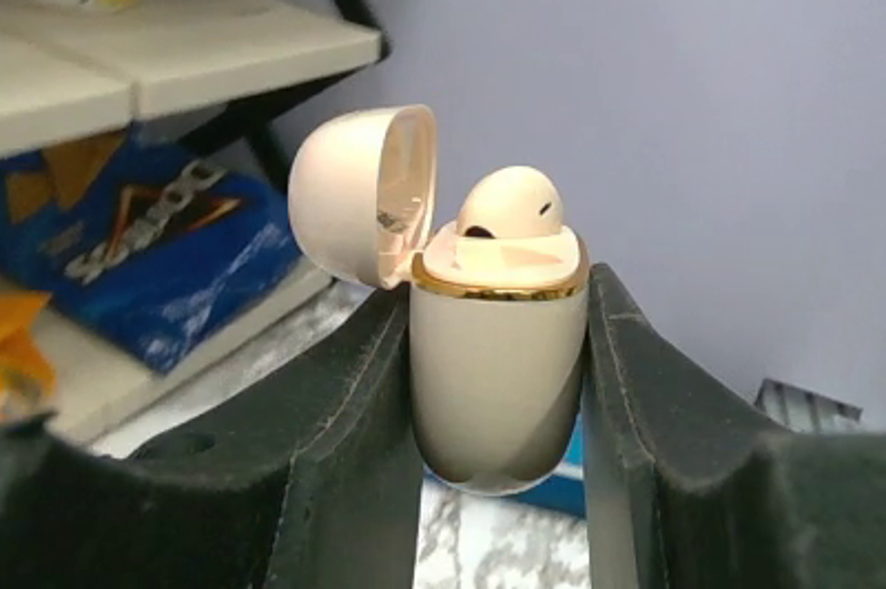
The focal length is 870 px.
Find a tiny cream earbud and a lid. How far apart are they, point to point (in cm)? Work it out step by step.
Tiny cream earbud: at (514, 204), depth ≈ 12.9 cm
Lid: at (366, 167), depth ≈ 12.5 cm
Gap in the image plane ≈ 2.2 cm
Depth gap = 12.9 - 12.5 = 0.4 cm
Straight-line distance = sqrt(gap in the image plane^2 + depth gap^2) = sqrt(2.2^2 + 0.4^2) = 2.2 cm
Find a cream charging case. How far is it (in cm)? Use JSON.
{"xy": [499, 337], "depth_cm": 11.3}
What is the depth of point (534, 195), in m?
0.13
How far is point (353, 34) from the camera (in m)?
0.65
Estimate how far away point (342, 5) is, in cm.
68.6
